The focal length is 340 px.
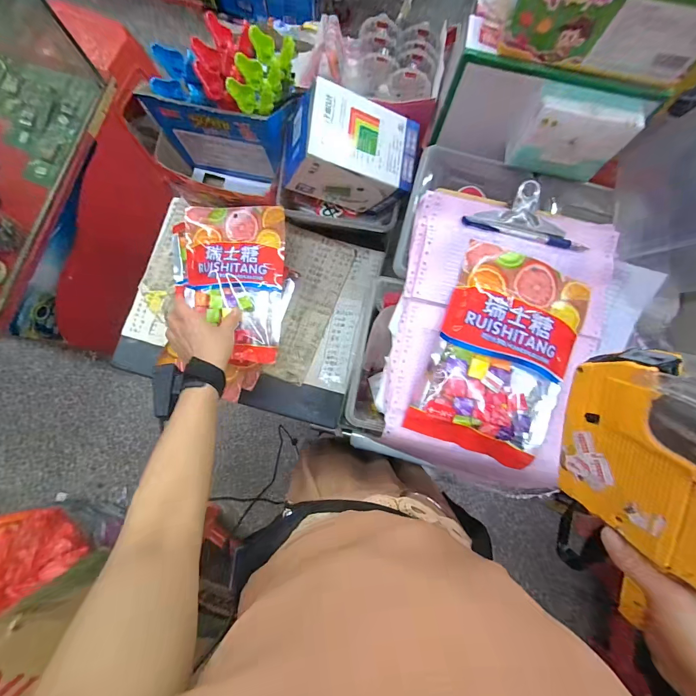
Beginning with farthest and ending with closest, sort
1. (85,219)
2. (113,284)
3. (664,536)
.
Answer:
(113,284) → (85,219) → (664,536)

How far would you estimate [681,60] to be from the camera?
347mm

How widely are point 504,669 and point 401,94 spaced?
707 mm

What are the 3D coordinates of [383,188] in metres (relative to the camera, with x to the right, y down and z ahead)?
(0.050, -0.226, 0.479)

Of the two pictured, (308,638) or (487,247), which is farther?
(487,247)

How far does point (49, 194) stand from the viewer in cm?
77.9

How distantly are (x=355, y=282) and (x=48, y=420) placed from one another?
4.356ft

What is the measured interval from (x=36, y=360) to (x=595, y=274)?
5.556 ft

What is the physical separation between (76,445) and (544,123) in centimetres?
160.3

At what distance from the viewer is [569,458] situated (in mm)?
310

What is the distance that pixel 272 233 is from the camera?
0.55 m

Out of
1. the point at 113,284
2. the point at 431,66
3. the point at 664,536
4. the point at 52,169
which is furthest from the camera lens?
the point at 113,284

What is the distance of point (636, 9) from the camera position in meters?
0.32

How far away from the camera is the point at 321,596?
0.21 metres

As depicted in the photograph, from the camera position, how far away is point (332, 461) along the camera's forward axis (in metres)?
0.61

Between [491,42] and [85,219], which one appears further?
[85,219]

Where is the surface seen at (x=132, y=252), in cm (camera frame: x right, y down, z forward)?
(-63.8, -28.3, 100.3)

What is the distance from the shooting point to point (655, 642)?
0.28 meters

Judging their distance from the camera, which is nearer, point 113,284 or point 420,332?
point 420,332

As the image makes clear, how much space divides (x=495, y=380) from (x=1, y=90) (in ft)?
4.01

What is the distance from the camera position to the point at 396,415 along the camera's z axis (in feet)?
1.35

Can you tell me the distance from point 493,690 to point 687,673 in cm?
21.5

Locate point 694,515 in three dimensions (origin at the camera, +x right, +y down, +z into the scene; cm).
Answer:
(24.4, 11.8, 23.9)
